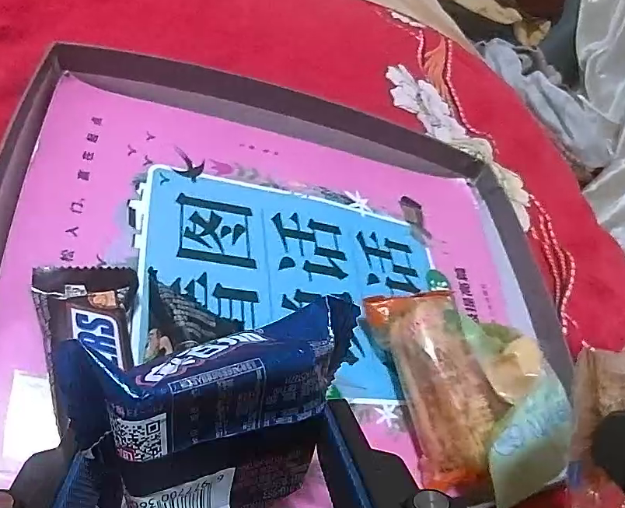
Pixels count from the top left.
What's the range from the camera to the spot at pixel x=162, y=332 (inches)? ~6.2 in
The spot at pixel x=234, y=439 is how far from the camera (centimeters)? ~9.9 cm
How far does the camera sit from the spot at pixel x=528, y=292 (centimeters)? ~29.4 cm
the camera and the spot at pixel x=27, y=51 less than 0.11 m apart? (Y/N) N
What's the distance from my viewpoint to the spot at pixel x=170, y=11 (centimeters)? ~32.8 cm
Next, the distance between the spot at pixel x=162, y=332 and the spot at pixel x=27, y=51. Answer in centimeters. ~20.3 cm
